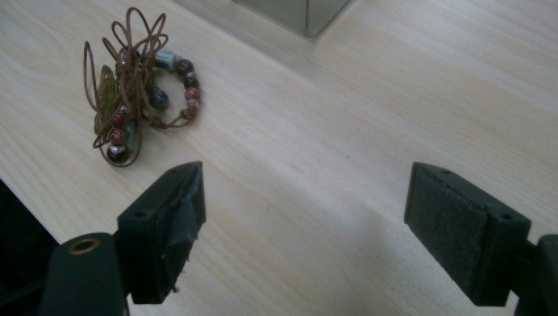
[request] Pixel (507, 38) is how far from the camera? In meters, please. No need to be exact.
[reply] 0.15
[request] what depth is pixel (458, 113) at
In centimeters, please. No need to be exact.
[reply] 14
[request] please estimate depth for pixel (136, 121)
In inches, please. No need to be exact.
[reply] 5
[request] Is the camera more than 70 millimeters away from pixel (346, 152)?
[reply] Yes
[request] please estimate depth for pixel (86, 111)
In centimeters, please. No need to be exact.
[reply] 16
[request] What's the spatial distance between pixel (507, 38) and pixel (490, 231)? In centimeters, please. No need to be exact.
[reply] 14
